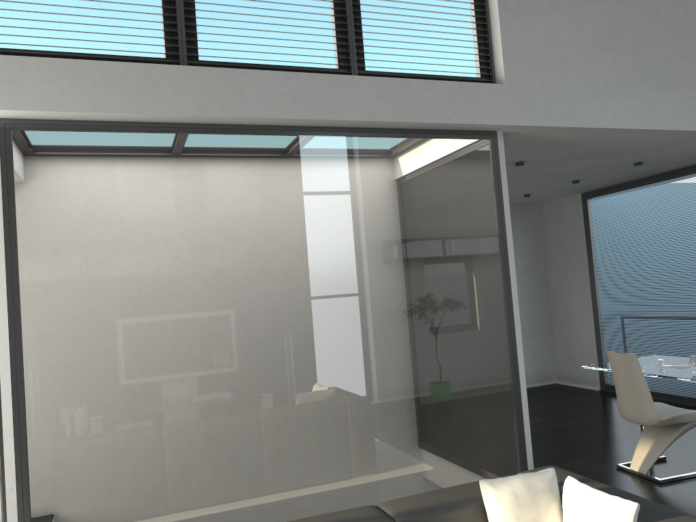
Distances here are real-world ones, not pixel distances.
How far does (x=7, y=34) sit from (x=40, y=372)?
1.90m

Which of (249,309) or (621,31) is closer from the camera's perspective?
(249,309)

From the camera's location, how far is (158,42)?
3673 mm

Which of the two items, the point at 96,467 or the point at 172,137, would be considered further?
the point at 172,137

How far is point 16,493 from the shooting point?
3220 mm

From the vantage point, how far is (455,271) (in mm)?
4265

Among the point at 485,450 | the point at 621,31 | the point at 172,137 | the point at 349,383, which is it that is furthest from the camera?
the point at 621,31

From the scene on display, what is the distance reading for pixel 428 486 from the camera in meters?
4.07

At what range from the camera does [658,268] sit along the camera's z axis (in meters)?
7.18

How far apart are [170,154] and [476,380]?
2.55 m

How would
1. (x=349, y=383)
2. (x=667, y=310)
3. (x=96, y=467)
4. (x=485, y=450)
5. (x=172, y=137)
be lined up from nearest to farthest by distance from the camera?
(x=96, y=467) → (x=172, y=137) → (x=349, y=383) → (x=485, y=450) → (x=667, y=310)

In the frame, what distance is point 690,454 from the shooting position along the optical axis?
511 centimetres

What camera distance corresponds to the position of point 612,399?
756 centimetres

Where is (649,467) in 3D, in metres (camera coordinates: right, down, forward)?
(2.31, 1.58, 4.61)

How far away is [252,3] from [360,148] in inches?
45.8

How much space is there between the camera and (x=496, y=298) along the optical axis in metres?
4.37

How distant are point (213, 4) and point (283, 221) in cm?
142

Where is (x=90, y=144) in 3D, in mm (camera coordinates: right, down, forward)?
(-1491, -674, 3485)

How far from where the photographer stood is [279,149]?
3.88 meters

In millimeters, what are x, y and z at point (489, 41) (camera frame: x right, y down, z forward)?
(1050, -1629, 4465)

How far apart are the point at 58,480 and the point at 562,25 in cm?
457

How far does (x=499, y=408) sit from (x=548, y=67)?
2.54 m

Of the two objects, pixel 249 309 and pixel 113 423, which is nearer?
pixel 113 423
